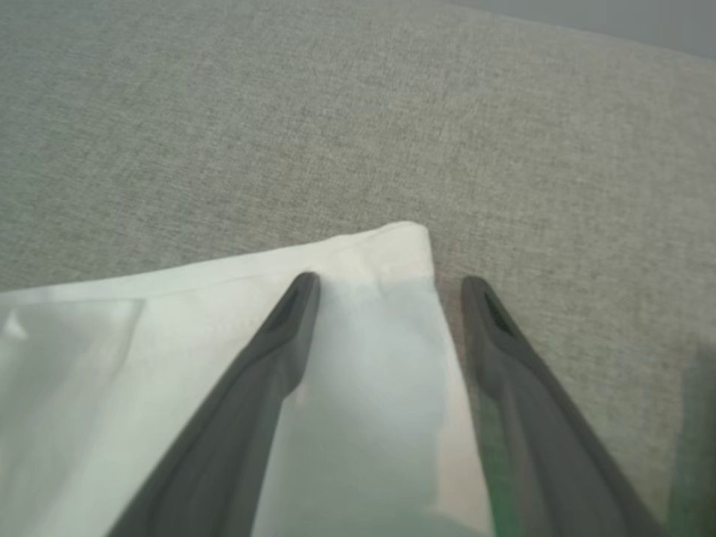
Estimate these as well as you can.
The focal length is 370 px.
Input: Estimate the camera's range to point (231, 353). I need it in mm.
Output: Close to 98 mm.
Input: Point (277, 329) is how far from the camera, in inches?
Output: That's 3.3 in.
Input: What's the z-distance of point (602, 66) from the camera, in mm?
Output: Around 127 mm.
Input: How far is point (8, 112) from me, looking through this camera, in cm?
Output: The camera is 13.0 cm from point (8, 112).
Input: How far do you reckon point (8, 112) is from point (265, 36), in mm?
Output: Best guess: 91 mm.
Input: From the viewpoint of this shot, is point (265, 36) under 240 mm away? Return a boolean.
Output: true
